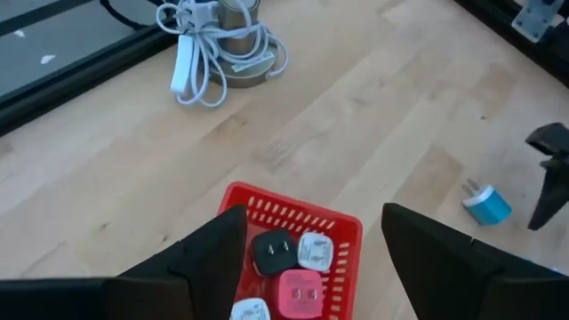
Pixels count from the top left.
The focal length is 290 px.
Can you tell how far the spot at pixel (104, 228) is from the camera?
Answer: 24.1 cm
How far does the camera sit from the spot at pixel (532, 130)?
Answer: 40.7 cm
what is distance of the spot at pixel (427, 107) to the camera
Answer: 38.0 cm
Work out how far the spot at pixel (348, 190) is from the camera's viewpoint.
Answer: 30.6 cm
